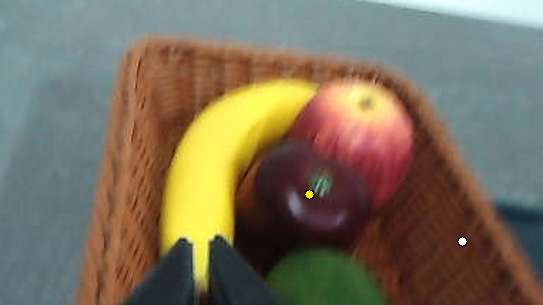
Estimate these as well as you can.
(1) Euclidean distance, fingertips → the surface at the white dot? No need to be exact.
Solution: 24 centimeters
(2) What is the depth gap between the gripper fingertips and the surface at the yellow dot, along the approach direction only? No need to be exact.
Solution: 16 centimeters
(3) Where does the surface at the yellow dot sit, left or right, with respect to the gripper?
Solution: Right
